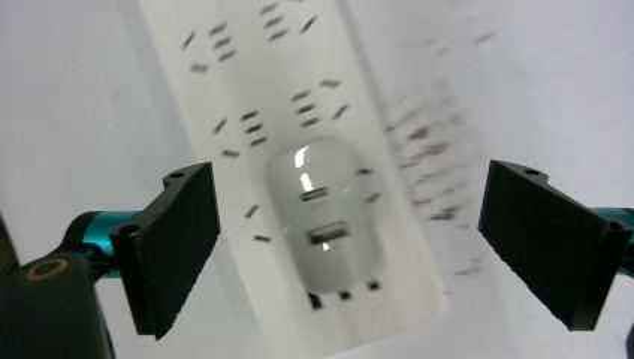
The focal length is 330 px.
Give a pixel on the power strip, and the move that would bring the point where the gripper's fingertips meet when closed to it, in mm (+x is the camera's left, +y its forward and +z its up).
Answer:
(269, 112), offset (30, 35, 37)

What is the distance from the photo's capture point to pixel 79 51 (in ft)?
0.59

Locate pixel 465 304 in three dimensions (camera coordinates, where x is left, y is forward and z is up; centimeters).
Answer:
(-8.1, 17.5, -6.8)

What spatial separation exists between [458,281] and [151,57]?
0.21 meters

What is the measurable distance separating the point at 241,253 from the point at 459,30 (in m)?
0.16

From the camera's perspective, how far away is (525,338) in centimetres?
17.5

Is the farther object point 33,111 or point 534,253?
point 33,111

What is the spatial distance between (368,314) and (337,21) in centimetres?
13.4

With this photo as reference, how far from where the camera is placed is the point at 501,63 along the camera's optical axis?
170mm

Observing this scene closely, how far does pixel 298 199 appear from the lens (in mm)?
148

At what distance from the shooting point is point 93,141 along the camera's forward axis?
0.18m

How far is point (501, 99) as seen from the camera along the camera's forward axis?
0.559 ft

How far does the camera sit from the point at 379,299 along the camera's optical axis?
0.488 feet

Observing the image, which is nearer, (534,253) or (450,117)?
(534,253)

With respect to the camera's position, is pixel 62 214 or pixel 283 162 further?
pixel 62 214

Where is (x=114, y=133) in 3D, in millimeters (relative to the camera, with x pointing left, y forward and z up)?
(113, 181, 25)

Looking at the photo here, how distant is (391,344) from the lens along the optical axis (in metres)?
0.18

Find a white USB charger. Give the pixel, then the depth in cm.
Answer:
(323, 214), 14.8 cm

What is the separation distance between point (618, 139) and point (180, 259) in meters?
0.21
